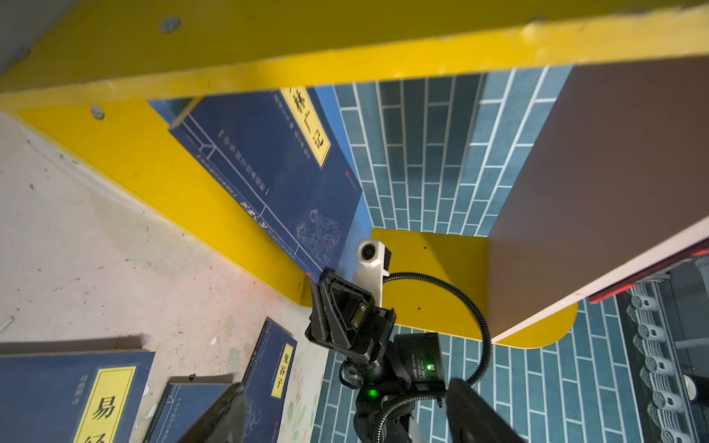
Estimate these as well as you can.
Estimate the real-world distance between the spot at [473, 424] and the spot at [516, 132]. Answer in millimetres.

522

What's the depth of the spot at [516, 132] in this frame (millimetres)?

487

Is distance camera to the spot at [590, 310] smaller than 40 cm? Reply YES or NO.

NO

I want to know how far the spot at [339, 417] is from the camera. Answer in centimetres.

77.9

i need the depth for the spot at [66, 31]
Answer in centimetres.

17.3

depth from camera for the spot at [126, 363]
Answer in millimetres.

235

